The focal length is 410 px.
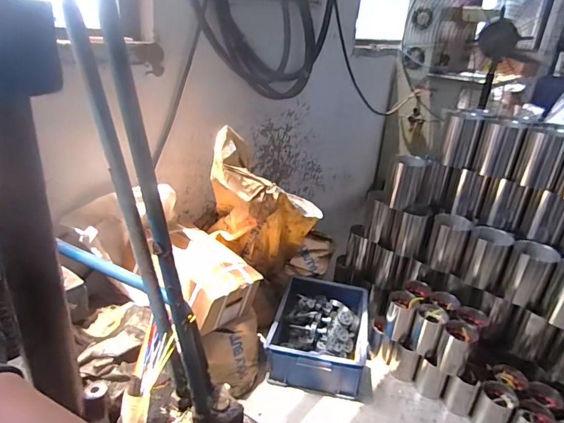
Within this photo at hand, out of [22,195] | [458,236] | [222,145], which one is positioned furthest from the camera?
[458,236]

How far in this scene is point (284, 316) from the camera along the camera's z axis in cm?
136.6

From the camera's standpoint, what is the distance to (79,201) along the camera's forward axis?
3.676 feet

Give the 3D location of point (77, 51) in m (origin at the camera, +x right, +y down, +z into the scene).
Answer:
(-0.278, -0.217, 0.554)

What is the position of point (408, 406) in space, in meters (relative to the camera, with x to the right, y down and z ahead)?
(0.380, 0.585, 1.224)

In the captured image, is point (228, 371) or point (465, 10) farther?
point (465, 10)

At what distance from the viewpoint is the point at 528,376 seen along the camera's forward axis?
120.6 cm

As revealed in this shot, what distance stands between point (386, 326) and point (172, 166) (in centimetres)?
86.9

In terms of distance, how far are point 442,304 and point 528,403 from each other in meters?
0.334

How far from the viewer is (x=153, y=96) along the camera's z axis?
120.4 cm

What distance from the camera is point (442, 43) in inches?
87.45

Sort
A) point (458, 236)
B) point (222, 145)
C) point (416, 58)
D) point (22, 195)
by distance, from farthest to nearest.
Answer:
point (416, 58) > point (458, 236) > point (222, 145) > point (22, 195)

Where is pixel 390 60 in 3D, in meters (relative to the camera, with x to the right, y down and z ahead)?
(0.591, -0.821, 2.217)

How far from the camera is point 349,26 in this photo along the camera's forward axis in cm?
183.1

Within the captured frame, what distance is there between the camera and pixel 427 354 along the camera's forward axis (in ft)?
3.998

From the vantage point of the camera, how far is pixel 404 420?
1.187 metres

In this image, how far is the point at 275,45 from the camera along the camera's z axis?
147.6 cm

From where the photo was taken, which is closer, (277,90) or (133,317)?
(133,317)

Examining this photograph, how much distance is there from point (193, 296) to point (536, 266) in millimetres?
955

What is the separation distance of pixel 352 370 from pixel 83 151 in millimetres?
956

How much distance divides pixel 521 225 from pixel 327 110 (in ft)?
3.662

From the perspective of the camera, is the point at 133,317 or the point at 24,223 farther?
the point at 133,317

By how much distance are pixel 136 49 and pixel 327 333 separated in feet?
3.363
